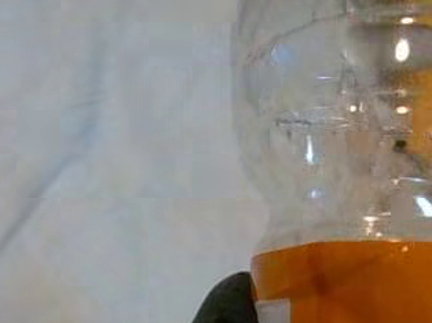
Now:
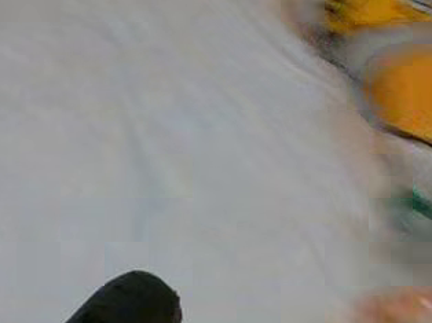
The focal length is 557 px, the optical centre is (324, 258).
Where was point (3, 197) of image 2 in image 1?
out of view
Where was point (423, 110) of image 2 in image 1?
hidden
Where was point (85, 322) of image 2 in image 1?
on the gripper
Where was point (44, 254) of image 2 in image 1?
out of view
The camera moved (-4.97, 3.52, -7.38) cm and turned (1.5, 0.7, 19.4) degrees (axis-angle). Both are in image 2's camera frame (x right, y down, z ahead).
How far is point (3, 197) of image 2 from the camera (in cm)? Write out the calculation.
Same point in image 1: out of view, so can't triangulate
Depth by eye ~ 32.2 cm
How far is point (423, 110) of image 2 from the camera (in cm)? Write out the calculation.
Same point in image 1: hidden, so can't triangulate
Depth by eye ~ 38.2 cm
